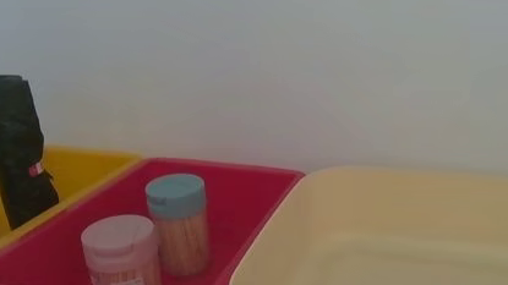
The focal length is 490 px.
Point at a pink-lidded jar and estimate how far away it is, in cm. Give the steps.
Pixel: (121, 242)
Edges: (88, 267), (158, 262)
Size in the image = √((158 - 88)² + (267 - 262)²) = 70 px
True size ≈ 4.7 cm
Distance from the camera = focal length × true size / size in the image = 490 × 4.7 / 70 = 32.9 cm
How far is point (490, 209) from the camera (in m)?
0.456
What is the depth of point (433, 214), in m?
0.470
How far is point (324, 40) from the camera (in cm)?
48.2
